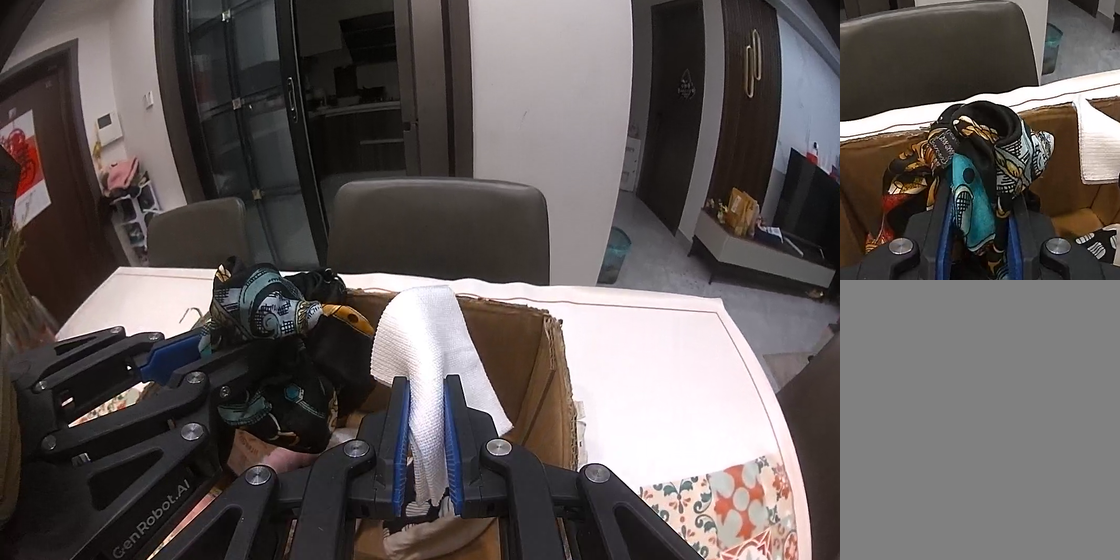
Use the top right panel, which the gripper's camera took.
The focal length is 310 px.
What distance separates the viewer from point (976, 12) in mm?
489

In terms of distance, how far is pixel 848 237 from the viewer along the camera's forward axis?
19.1 cm

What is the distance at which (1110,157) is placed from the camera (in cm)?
14.2

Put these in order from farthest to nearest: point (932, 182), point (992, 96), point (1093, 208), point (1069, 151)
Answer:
point (992, 96) → point (1093, 208) → point (1069, 151) → point (932, 182)

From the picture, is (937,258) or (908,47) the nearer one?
(937,258)

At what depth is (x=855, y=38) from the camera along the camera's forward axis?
454 mm

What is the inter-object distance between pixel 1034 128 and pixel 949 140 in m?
0.119

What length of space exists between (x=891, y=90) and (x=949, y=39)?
12.8 cm

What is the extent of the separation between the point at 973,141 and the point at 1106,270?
5.6 centimetres

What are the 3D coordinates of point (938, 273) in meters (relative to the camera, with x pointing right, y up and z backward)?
(-0.010, -0.035, -0.074)

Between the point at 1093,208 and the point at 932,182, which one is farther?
the point at 1093,208

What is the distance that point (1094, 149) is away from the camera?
14.5 centimetres

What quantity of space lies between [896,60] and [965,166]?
1.398 ft

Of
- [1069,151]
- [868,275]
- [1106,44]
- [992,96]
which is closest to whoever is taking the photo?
[868,275]

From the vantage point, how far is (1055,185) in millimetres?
265

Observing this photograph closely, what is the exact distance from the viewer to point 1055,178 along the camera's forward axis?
0.845 ft

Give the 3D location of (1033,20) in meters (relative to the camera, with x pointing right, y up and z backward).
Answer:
(0.245, 0.535, -1.310)

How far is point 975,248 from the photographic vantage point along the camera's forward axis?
10.1 centimetres

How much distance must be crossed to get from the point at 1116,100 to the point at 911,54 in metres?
0.361

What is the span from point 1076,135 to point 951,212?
0.153 meters

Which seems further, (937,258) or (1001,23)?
(1001,23)

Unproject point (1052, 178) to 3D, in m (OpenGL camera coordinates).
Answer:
(0.061, -0.033, -0.257)

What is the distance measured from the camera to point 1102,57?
79.59 inches
